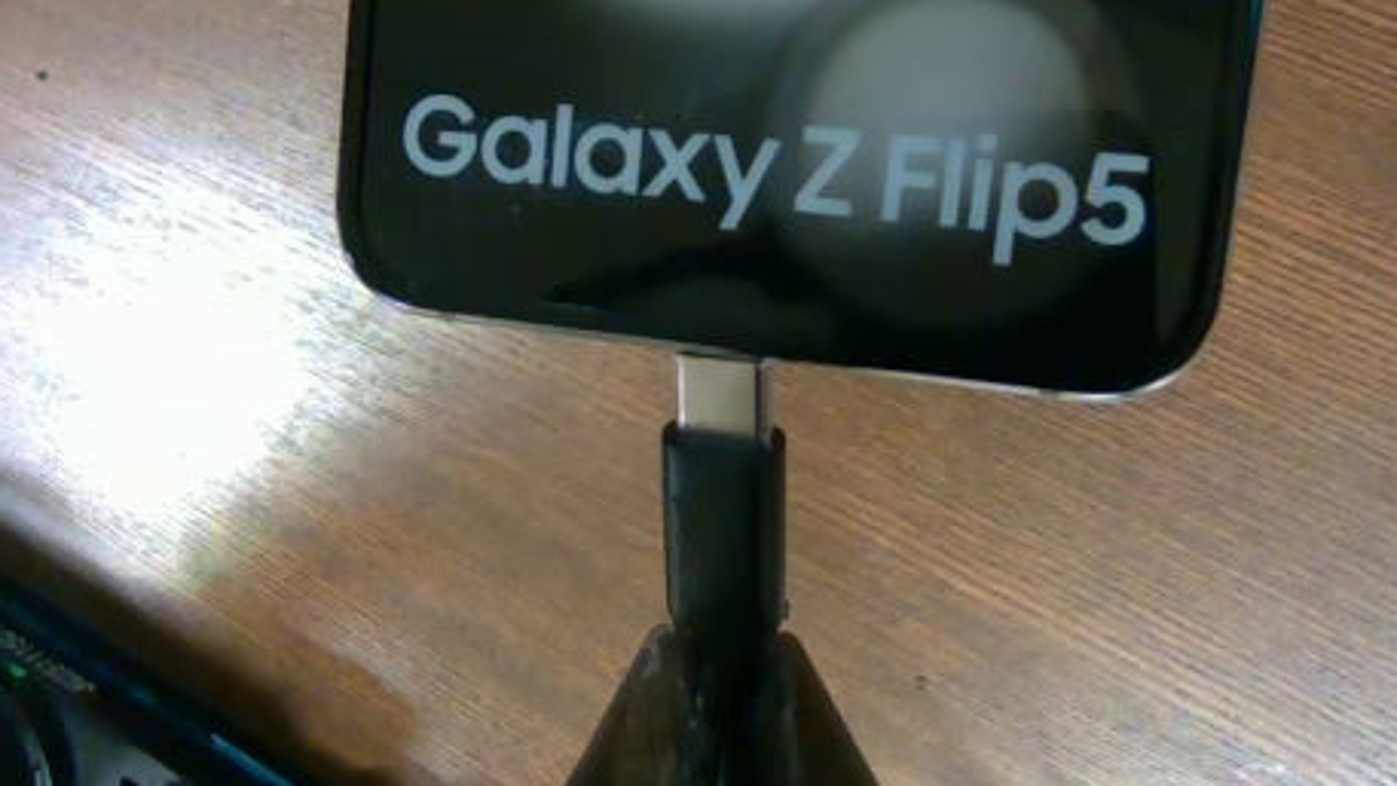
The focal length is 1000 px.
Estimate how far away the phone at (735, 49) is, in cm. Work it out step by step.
True size ~ 6.8 cm
Edge pixels: (351, 22), (1248, 86)
Apparent size = sqrt((1248 - 351)**2 + (86 - 22)**2) = 899 px
Depth = focal length * true size / apparent size = 1000 * 6.8 / 899 = 7.6 cm
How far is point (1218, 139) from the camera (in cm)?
7.0
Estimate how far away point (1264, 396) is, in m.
0.211
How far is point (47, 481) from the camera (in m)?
0.318
